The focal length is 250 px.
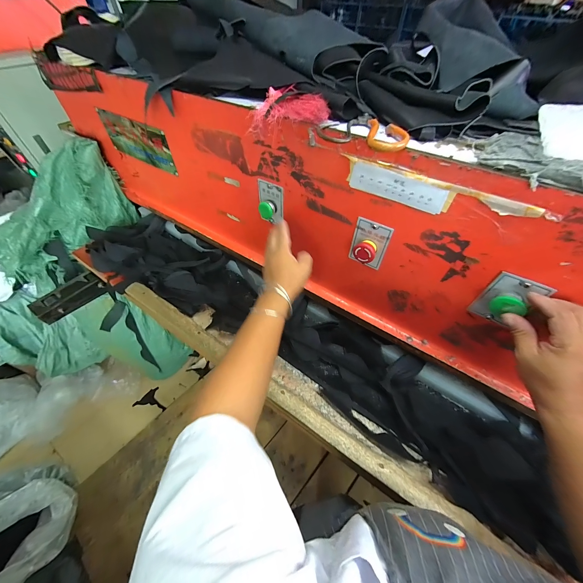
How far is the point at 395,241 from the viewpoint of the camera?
0.400m

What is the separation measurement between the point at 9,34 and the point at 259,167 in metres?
1.448

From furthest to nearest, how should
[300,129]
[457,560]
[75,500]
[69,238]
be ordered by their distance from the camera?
[75,500]
[69,238]
[300,129]
[457,560]

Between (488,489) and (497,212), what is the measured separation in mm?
434

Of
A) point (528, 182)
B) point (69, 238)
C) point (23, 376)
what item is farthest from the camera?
point (23, 376)

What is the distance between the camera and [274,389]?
0.480m

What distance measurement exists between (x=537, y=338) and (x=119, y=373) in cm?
185.2

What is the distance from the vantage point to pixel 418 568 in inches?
7.10

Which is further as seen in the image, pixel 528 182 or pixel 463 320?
pixel 463 320

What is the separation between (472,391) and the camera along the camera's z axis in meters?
0.494

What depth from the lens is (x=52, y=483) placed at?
0.994 metres

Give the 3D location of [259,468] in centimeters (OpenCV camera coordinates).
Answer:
(-3.0, 16.5, 23.0)

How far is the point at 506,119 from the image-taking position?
33.6cm

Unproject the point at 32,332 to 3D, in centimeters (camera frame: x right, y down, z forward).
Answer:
(-128.8, 20.5, 122.5)

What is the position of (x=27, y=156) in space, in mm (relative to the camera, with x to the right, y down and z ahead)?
(-1058, -544, 990)

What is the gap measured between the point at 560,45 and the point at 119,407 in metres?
2.082

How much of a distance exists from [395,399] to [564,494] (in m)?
0.231

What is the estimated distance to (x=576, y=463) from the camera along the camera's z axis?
0.274 meters

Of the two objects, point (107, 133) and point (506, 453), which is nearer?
point (506, 453)

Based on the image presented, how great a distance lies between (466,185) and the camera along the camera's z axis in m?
0.298

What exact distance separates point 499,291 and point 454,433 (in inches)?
11.15

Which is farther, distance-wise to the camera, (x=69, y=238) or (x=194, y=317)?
(x=69, y=238)

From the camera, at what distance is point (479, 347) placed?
1.422ft
